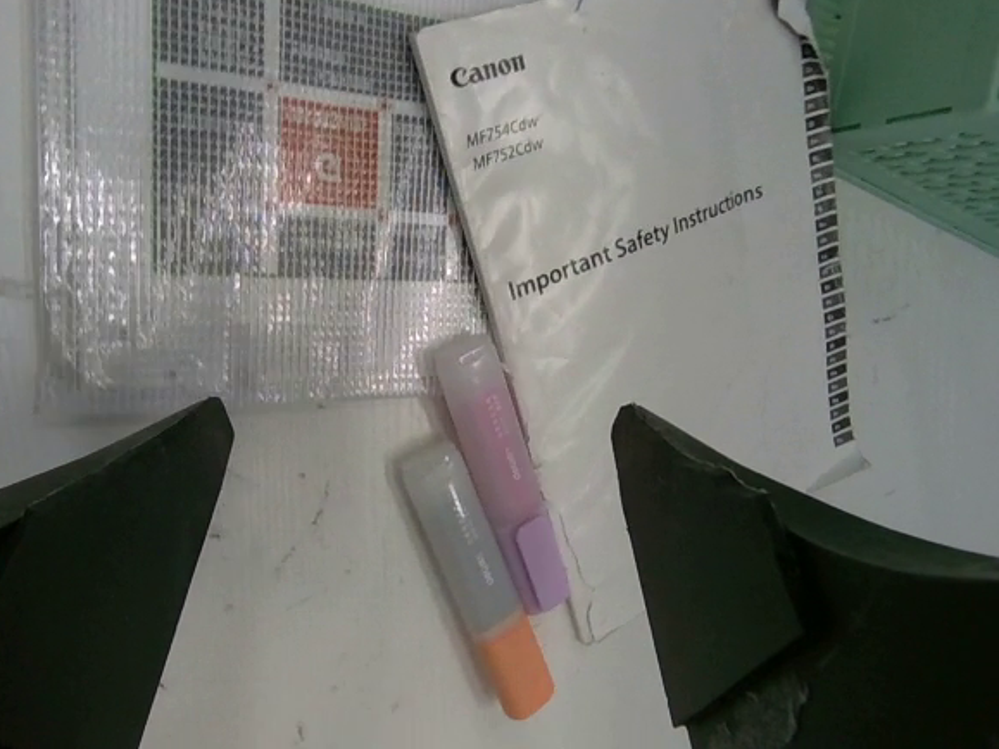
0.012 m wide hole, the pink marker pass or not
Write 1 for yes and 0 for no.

0

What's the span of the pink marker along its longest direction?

0.114 m

